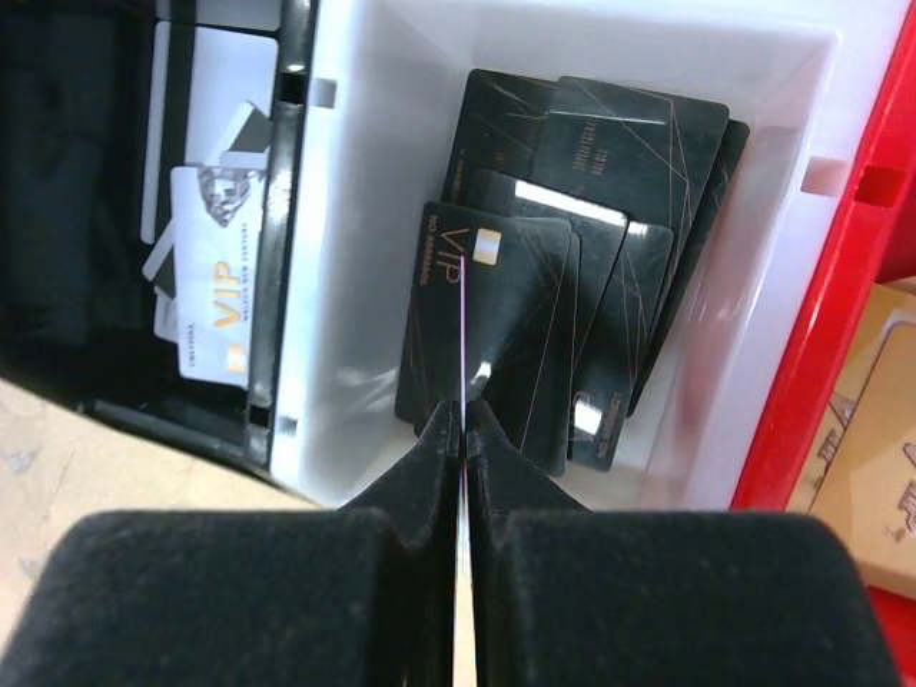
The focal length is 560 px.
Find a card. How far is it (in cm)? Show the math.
Location: (611, 358)
Endpoints: (579, 462), (651, 225)
Span in the image = sqrt((651 - 579)**2 + (462 - 225)**2) = 248 px
True span ~ 8.3 cm
Depth = focal length * true span / span in the image = 560 * 8.3 / 248 = 18.7 cm
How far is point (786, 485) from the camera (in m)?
0.122
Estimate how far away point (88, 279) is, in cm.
21.3
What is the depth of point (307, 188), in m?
0.141
